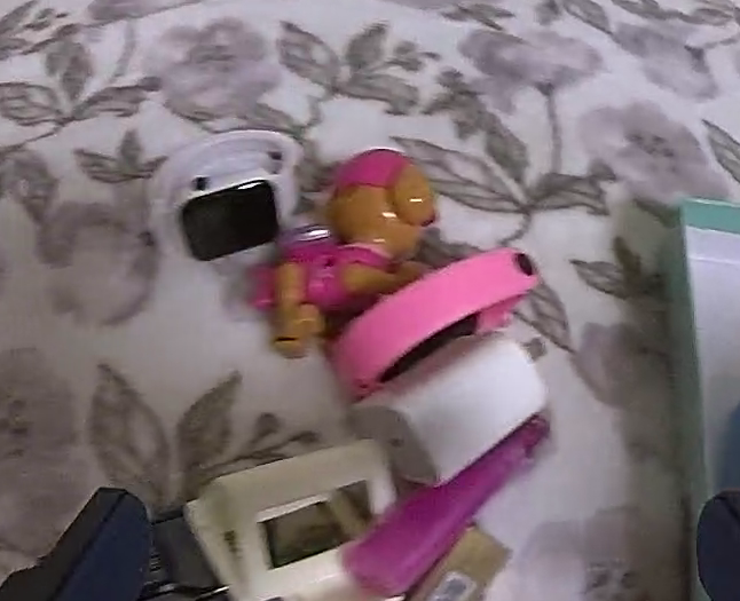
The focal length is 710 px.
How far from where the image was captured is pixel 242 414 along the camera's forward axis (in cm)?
22.5

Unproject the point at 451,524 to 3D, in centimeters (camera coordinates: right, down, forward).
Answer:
(2.2, 6.1, 18.3)

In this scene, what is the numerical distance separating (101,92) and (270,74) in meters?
0.08

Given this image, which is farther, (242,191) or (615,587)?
(242,191)

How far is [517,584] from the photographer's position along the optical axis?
0.20 m

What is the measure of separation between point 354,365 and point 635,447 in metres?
0.10

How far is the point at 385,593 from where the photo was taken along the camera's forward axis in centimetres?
17.1

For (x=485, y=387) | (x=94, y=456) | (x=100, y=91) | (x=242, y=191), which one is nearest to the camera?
(x=485, y=387)

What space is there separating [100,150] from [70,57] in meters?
0.08

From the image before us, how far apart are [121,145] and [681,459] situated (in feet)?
0.83

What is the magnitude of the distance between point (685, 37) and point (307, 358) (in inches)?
10.82

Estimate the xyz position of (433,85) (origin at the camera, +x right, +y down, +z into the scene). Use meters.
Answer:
(0.028, -0.098, 0.310)

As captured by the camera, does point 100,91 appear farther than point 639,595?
Yes

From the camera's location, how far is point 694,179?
285mm

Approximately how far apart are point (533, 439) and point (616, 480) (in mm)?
35

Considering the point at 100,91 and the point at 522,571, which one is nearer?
the point at 522,571

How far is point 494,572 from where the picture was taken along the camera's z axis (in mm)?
182

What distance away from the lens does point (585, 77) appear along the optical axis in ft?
1.04

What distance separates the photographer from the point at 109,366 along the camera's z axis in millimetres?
232

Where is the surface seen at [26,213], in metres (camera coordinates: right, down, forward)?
(-0.143, -0.036, 0.267)

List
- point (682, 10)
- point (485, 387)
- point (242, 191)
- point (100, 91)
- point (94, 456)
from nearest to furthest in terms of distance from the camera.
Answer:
1. point (485, 387)
2. point (94, 456)
3. point (242, 191)
4. point (100, 91)
5. point (682, 10)

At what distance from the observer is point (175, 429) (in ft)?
0.72

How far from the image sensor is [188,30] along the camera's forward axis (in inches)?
12.97
